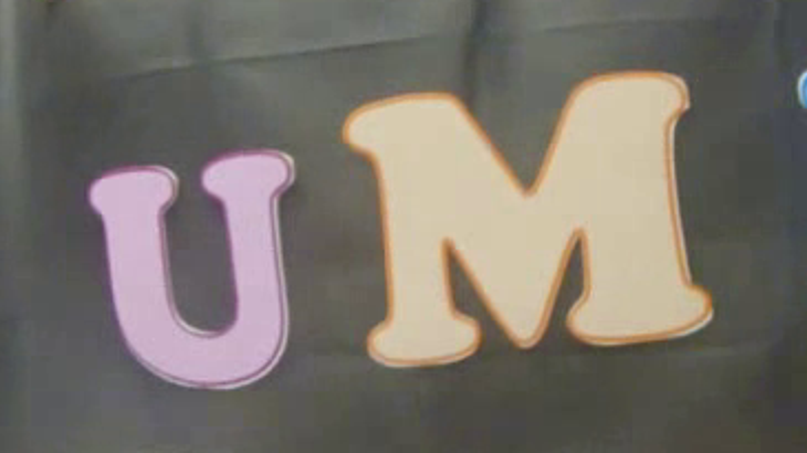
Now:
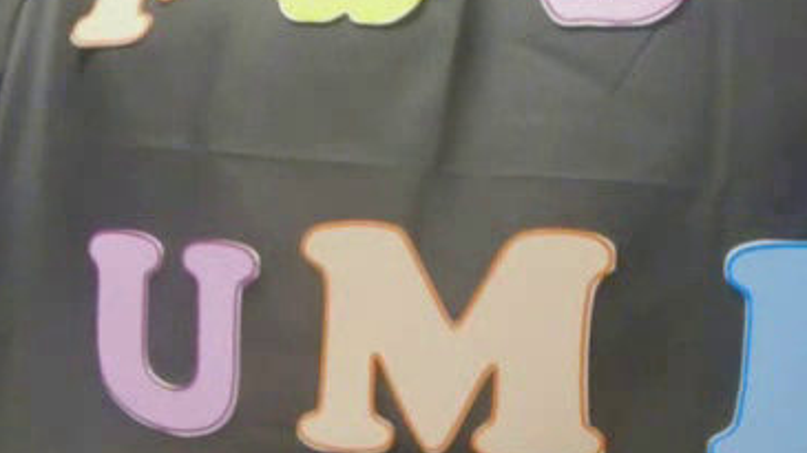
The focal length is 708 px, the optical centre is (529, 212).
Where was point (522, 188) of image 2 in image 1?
[576, 39]
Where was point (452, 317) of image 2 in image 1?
[524, 184]
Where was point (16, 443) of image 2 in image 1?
[39, 436]
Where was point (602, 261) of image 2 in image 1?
[674, 100]
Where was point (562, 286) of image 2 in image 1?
[638, 131]
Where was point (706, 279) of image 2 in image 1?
[783, 106]
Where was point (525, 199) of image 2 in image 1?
[580, 49]
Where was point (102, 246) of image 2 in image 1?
[105, 191]
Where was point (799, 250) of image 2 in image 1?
out of view
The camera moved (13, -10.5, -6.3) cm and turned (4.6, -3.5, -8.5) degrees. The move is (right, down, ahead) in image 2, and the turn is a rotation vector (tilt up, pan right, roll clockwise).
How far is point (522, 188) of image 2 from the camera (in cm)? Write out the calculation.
In image 1: (576, 39)
Lens distortion: too large to triangulate
Depth by eye: about 82.4 cm
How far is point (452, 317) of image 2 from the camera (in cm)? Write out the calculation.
In image 1: (524, 184)
Lens distortion: too large to triangulate
Depth by eye: about 79.8 cm
